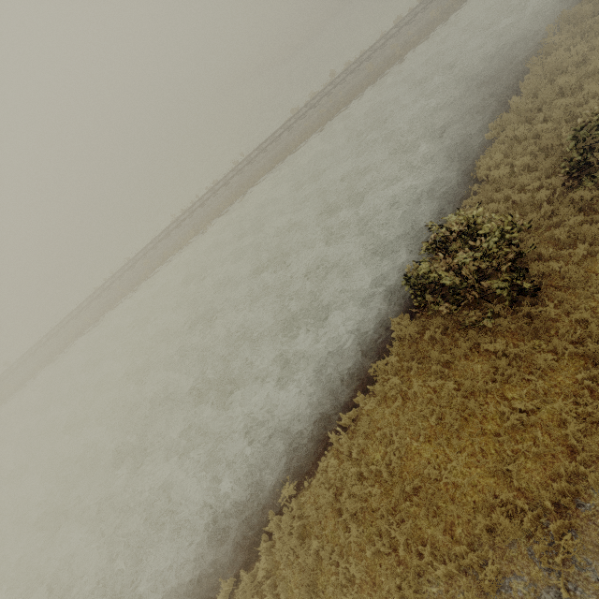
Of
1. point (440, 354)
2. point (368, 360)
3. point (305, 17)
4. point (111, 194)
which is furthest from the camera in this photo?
point (111, 194)

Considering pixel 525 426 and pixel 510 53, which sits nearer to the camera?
pixel 525 426

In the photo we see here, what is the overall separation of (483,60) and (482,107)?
5.03 m

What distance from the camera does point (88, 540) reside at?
1234 cm

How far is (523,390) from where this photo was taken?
6.77 meters

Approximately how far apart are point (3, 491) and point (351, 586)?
79.0ft

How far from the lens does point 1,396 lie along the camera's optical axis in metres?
27.2

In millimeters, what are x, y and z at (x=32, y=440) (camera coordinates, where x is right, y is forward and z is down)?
(-18736, 21000, 9877)

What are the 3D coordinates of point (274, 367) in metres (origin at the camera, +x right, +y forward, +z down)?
(-1.00, 12.11, 2.74)

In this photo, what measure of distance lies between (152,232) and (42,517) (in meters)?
27.8

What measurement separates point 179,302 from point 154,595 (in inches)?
582

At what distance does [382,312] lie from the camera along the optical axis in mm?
10625

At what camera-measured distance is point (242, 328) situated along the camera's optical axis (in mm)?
14734

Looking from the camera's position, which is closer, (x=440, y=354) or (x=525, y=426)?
(x=525, y=426)

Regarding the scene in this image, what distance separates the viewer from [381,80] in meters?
23.1

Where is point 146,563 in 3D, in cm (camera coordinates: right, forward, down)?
(-518, 1014, 895)

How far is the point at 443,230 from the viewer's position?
740 centimetres

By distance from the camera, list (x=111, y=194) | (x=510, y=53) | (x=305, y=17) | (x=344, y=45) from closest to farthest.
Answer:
(x=510, y=53), (x=344, y=45), (x=305, y=17), (x=111, y=194)

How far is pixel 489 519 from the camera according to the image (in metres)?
6.04

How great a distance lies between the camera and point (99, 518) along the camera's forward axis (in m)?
12.7

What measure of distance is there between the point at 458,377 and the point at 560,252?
4.49 metres

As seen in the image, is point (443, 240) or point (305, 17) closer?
point (443, 240)
